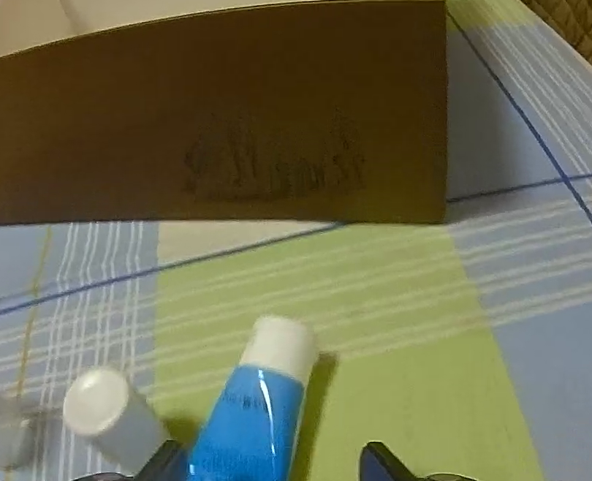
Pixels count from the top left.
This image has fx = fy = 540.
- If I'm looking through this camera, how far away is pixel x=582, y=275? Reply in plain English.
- The distance between the camera and pixel x=582, y=275 comes out to 23.2 cm.
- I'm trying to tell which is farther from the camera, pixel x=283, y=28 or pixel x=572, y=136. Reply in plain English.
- Depth comparison of pixel x=283, y=28 and pixel x=572, y=136: the farther is pixel x=572, y=136.
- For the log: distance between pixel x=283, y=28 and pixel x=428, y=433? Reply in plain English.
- Going straight from pixel x=283, y=28 to pixel x=428, y=433 covers 16.4 cm.
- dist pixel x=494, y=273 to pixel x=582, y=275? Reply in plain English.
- From pixel x=494, y=273 to pixel x=582, y=275 it is 4.4 cm.
